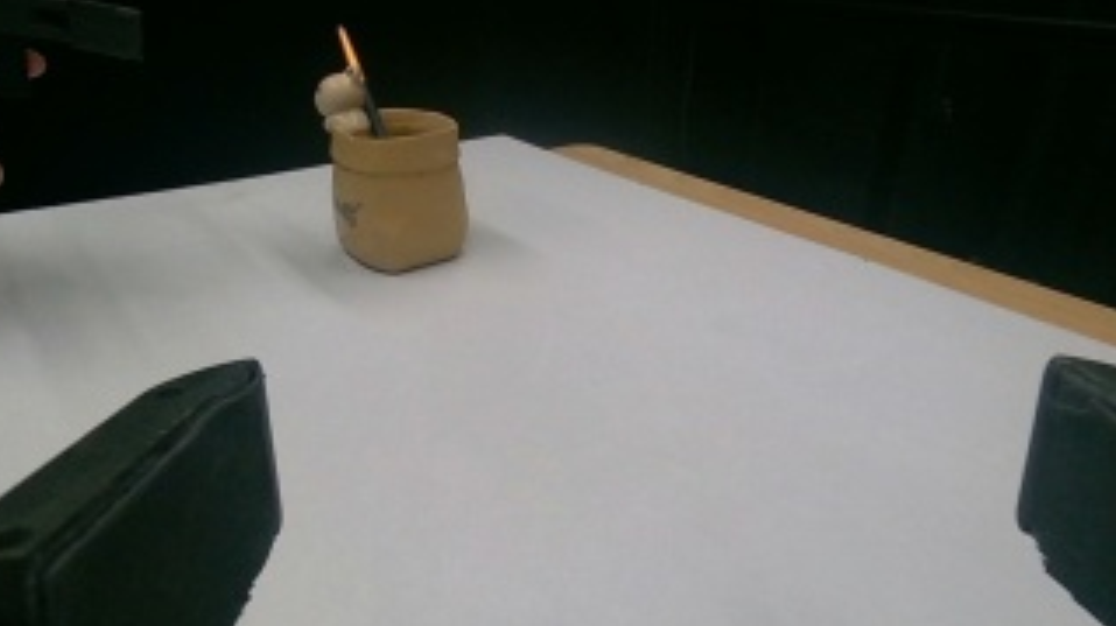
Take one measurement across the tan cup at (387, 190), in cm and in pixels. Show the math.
Actual size ≈ 7.1 cm
Edges: (333, 197), (458, 182)
Size in pixels = sqrt((458 - 333)^2 + (197 - 182)^2) = 126 px
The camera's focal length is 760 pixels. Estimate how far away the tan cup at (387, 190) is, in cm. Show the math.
Distance = focal length * actual size / size in pixels = 760 * 7.1 / 126 = 42.8 cm
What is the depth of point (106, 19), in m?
0.369
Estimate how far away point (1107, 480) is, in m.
0.073
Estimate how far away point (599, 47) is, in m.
1.382
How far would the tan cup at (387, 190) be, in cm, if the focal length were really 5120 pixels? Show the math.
Distance = focal length * actual size / size in pixels = 5120 * 7.1 / 126 = 288.5 cm
